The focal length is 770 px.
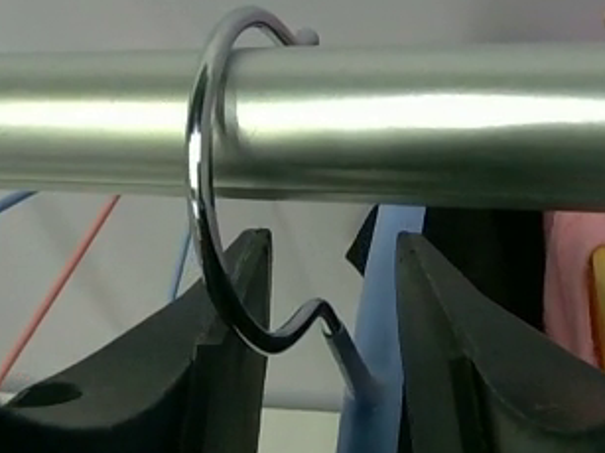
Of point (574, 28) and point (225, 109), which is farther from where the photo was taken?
point (574, 28)

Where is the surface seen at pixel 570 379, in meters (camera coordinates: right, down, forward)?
(0.027, 0.015, 0.079)

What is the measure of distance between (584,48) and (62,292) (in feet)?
1.802

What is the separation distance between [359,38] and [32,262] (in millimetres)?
325

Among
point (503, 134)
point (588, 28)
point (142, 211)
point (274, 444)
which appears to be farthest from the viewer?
point (274, 444)

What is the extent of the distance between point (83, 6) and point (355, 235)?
202 mm

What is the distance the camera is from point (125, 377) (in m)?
0.082

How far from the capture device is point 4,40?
391mm

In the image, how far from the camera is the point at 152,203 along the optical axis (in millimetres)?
481

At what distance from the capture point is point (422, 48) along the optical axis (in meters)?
0.095

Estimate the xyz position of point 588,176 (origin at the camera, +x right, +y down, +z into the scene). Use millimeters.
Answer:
(32, -6, 84)

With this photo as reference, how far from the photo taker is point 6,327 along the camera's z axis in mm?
656

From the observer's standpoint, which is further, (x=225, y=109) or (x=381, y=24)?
(x=381, y=24)

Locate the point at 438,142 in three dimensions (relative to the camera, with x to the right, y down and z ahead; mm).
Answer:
(16, -10, 88)

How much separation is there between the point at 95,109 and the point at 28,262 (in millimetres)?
493

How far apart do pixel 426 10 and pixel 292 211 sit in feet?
0.548

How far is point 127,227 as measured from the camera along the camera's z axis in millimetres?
506

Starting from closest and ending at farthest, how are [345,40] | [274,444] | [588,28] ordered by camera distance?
[588,28] < [345,40] < [274,444]

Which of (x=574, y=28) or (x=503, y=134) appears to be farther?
(x=574, y=28)

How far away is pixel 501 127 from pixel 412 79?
0.012 meters

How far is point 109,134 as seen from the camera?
4.00 inches

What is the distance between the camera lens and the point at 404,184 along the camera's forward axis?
9.2 centimetres

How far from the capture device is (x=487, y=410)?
0.067 m
